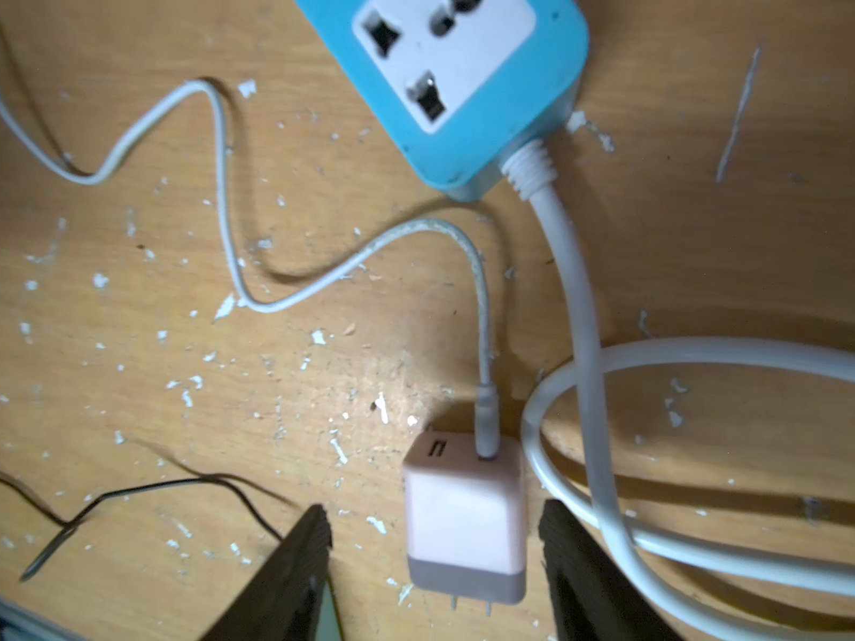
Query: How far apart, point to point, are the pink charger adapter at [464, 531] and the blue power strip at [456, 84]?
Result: 4.7 in
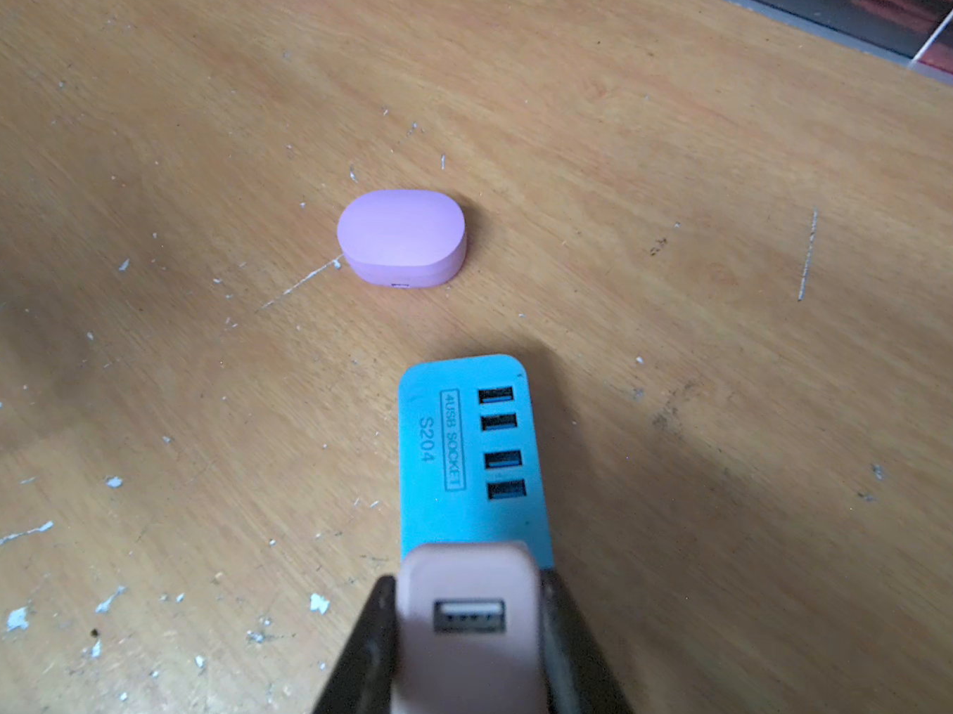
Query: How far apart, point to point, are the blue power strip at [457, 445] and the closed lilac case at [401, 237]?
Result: 3.8 in
